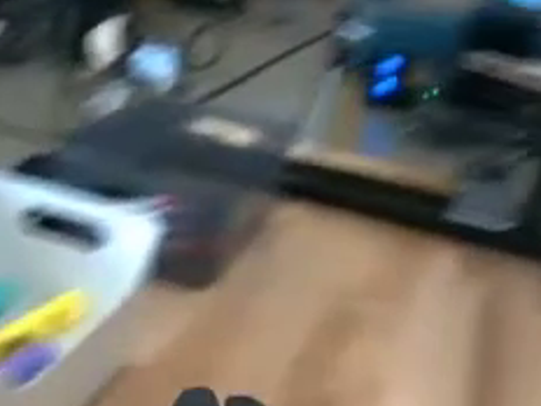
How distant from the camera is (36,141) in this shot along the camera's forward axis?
3.165 meters

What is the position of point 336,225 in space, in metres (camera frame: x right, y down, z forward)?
(0.055, 0.021, 0.678)

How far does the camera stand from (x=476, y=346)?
1.701 ft

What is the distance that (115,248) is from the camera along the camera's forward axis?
0.424 meters

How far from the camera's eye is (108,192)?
514 mm

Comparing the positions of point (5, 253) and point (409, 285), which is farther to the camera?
point (409, 285)

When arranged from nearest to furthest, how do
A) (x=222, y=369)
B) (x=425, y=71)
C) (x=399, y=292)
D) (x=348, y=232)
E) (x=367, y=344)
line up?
(x=222, y=369) → (x=367, y=344) → (x=399, y=292) → (x=348, y=232) → (x=425, y=71)

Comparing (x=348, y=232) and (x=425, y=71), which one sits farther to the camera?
(x=425, y=71)

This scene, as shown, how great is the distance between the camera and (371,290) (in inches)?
22.48

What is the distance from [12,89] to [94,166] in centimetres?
346.8

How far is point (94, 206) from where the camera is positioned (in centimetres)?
43.1

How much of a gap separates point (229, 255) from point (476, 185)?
30.9 cm

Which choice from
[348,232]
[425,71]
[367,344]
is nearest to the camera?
[367,344]

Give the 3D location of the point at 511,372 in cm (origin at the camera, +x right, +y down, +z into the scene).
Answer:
(15.1, 10.9, 49.7)

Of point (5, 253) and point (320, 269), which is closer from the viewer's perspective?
point (5, 253)

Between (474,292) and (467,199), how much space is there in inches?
5.64

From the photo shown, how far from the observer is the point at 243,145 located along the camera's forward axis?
67.4 cm

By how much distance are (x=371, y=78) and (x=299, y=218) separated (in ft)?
1.407

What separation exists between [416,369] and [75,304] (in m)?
0.213

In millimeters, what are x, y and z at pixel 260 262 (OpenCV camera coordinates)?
(-10, 46, 584)

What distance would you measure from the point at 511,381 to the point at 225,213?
209mm

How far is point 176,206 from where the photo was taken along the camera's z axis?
0.506 meters

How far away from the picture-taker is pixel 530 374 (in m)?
0.498
